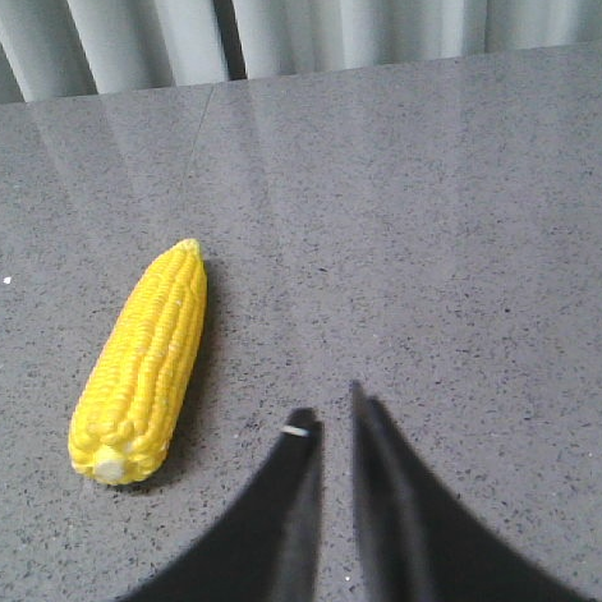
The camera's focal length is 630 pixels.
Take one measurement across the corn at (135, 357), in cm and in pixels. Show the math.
True size ~ 4.6 cm
Endpoints: (104, 347), (189, 374)
Size in pixels = sqrt((189 - 104)**2 + (374 - 347)**2) = 89 px
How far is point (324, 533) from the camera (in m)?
0.29
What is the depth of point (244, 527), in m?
0.07
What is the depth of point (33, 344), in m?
0.41
